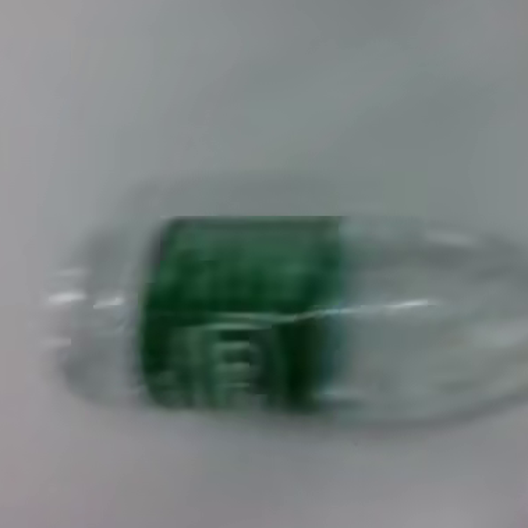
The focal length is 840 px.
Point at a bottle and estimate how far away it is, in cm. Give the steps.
Pixel: (479, 332)
Opposite edges: (351, 418), (356, 217)
Size in the image = √((356 − 351)² + (418 − 217)²) = 201 px
Real size ≈ 6.7 cm
Depth = focal length × real size / size in the image = 840 × 6.7 / 201 = 28.0 cm
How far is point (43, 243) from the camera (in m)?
0.312
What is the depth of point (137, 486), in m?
0.275
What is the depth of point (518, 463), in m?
0.257
